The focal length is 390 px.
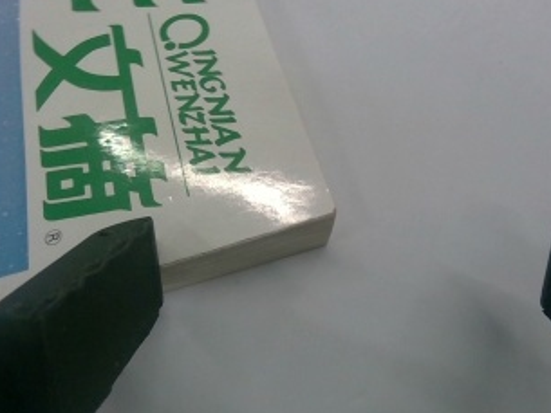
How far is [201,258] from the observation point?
93 mm

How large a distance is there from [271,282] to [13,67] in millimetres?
88

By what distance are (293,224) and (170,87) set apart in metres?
0.058

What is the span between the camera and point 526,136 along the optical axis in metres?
0.128

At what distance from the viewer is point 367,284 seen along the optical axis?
0.108m

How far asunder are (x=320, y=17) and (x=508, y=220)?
4.21 inches

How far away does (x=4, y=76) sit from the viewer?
108 millimetres

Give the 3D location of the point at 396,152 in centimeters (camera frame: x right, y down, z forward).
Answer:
(4.0, -1.8, 12.7)

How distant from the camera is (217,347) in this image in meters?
0.102

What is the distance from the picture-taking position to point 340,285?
108mm

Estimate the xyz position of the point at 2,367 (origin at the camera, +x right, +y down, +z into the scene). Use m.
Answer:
(-0.037, 0.022, 0.058)

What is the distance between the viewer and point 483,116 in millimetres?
133

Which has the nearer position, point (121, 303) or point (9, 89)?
point (121, 303)

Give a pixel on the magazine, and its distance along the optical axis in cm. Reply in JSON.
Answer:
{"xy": [159, 127], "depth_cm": 11.5}

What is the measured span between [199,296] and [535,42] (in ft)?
0.527

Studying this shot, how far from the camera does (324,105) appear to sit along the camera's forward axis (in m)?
0.137

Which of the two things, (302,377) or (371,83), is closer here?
(302,377)

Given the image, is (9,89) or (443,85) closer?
(9,89)
